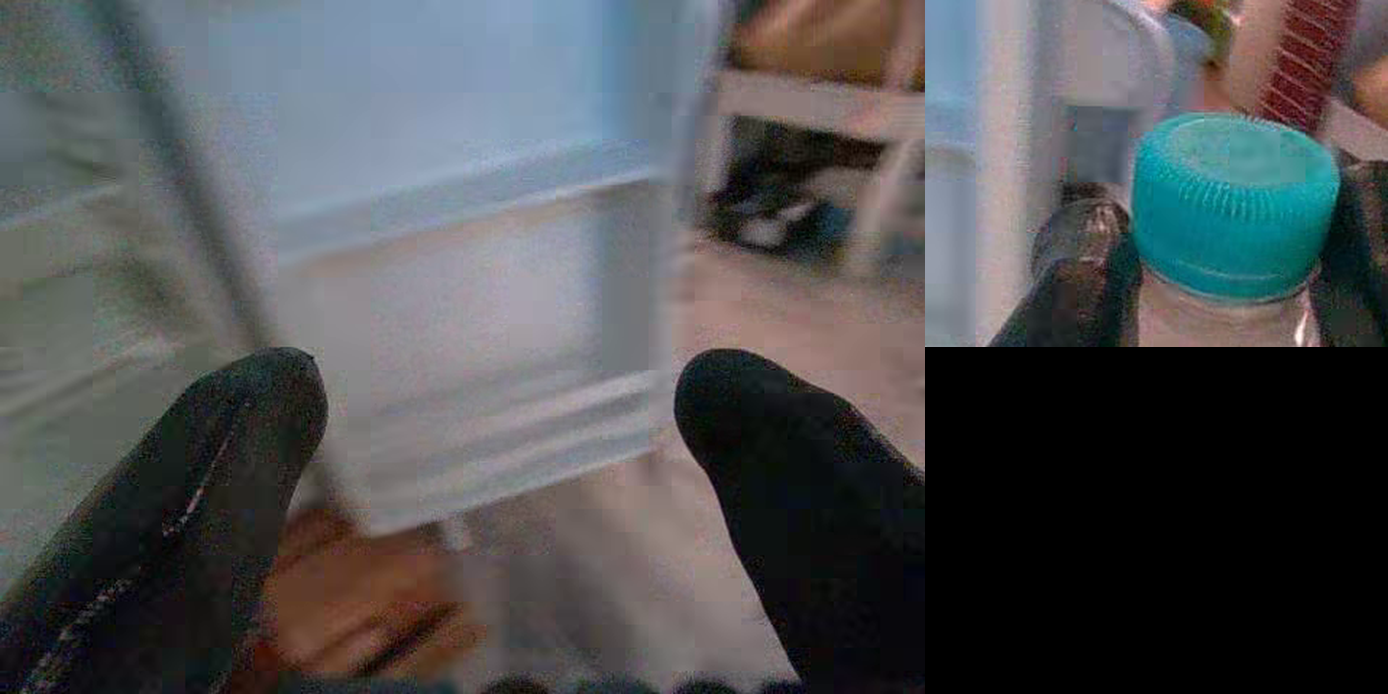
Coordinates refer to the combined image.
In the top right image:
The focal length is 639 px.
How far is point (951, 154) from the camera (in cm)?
53.2
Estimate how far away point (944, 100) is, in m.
0.50
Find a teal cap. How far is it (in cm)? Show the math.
Position in the image: (1233, 204)
Opposite edges: (1133, 184), (1327, 232)
Size in pixels = √((1327 - 1133)² + (232 - 184)²) = 200 px
Real size ≈ 2.7 cm
Distance = focal length × real size / size in pixels = 639 × 2.7 / 200 = 8.6 cm
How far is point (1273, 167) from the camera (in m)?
0.09
